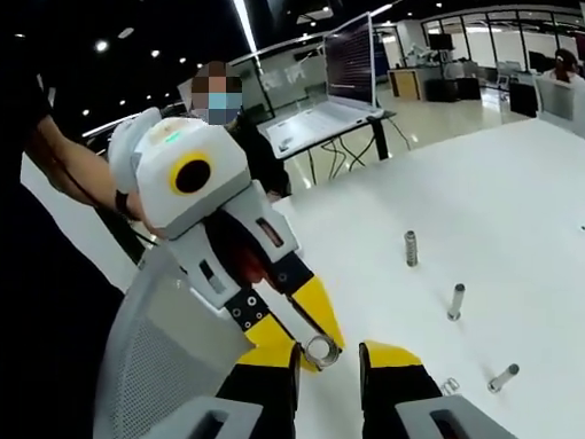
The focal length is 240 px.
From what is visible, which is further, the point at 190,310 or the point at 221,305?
the point at 190,310

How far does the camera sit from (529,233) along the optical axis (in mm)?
249

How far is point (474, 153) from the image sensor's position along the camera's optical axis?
49.6 centimetres

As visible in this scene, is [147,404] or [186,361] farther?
[186,361]

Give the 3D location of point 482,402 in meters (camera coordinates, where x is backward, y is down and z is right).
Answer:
(-0.129, 0.180, 0.180)

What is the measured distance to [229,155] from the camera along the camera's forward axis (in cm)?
14.2

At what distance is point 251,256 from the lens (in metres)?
0.185

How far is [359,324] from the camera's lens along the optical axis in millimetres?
273

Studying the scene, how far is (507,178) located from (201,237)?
575 millimetres

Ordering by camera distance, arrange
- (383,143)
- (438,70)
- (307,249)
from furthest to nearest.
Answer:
1. (438,70)
2. (383,143)
3. (307,249)

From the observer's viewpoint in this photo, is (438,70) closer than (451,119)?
No

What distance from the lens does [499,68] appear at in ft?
9.059

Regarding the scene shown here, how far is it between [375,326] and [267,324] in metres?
0.184

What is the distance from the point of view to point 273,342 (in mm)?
130

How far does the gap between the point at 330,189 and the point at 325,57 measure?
475mm

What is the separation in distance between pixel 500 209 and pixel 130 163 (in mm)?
509

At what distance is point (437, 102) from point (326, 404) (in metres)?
5.035

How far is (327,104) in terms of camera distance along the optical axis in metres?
0.727

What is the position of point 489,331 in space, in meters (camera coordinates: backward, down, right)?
(-0.185, 0.125, 0.219)

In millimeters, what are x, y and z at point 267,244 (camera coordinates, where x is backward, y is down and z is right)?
(-159, 16, -16)

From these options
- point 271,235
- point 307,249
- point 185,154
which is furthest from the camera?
point 307,249

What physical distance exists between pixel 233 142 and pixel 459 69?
5.525m

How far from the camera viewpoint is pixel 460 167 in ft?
1.517
